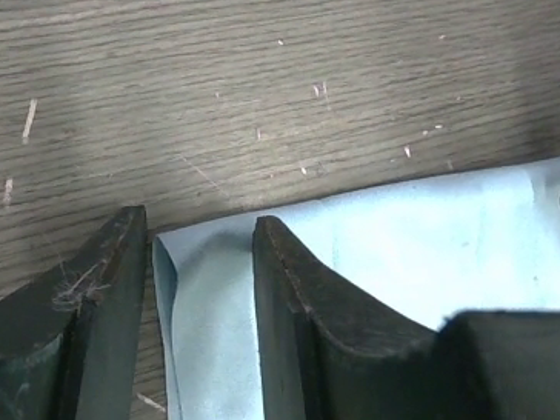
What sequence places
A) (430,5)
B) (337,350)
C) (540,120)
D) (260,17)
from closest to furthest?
(337,350)
(260,17)
(430,5)
(540,120)

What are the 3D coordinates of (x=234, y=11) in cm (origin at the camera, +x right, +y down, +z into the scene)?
(-1.2, -5.3, 15.6)

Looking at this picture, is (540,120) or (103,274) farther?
(540,120)

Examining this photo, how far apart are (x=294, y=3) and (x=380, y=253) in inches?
2.95

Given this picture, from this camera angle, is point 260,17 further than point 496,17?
No

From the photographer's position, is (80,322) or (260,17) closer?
(80,322)

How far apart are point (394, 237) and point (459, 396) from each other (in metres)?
0.14

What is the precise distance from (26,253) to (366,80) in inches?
4.09

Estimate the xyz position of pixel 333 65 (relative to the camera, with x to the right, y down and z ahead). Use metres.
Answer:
(0.015, -0.041, 0.170)

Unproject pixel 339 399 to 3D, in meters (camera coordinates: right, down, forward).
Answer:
(0.006, 0.019, 0.063)

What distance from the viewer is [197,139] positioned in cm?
15.5

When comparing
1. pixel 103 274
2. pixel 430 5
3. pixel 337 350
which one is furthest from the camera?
pixel 430 5

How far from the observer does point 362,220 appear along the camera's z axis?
17.5cm

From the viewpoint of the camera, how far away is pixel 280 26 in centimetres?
16.2

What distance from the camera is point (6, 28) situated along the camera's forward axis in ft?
0.44

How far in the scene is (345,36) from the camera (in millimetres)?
171

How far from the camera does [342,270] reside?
0.570 ft

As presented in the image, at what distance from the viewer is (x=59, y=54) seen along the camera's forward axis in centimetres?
13.8

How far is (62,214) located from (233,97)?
5.3 centimetres

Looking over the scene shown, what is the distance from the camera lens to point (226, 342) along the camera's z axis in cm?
16.1

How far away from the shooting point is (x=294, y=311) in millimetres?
89

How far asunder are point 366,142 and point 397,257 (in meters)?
0.04

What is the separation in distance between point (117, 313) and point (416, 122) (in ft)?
0.36
